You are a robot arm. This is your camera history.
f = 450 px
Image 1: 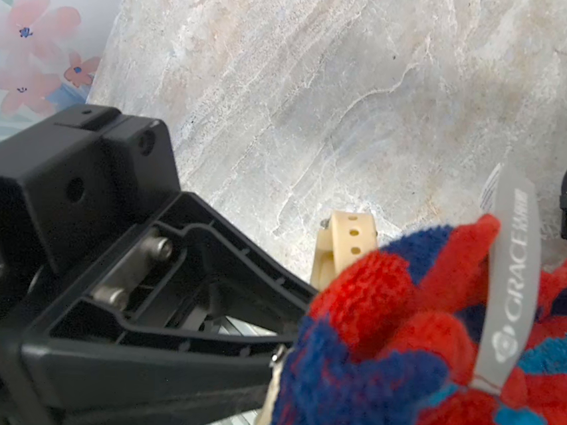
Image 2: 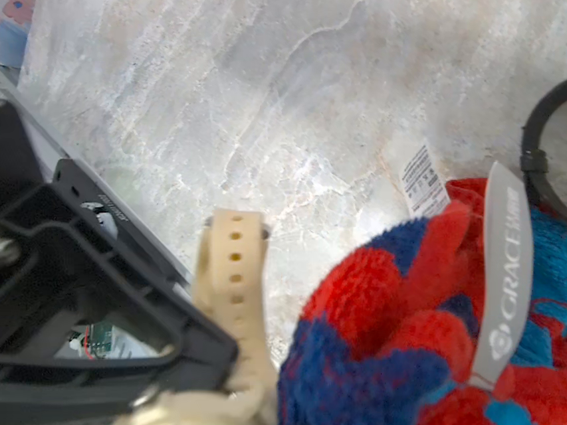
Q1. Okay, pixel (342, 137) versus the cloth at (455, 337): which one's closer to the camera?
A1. The cloth at (455, 337)

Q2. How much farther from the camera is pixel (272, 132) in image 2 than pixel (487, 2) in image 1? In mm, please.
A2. 56mm

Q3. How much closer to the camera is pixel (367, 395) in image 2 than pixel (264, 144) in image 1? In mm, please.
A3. 320mm

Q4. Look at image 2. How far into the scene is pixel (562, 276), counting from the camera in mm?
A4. Approx. 175mm

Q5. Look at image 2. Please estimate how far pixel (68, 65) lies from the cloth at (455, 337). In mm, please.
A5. Approx. 520mm

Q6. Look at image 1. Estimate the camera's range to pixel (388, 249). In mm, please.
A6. Approx. 89mm

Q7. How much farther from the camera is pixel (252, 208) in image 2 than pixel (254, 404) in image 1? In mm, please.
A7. 210mm

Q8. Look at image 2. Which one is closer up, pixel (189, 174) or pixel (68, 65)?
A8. Pixel (189, 174)

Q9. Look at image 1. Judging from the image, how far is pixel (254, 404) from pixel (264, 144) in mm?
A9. Approx. 285mm

